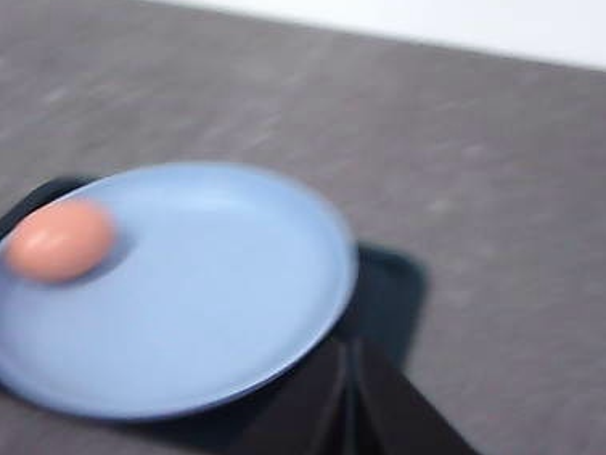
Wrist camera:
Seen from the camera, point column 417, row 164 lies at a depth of 56.3 cm.
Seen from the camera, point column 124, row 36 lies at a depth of 72.4 cm.
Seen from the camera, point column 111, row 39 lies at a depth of 71.5 cm.
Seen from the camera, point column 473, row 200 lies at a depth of 52.8 cm.
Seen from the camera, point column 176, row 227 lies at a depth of 46.8 cm.
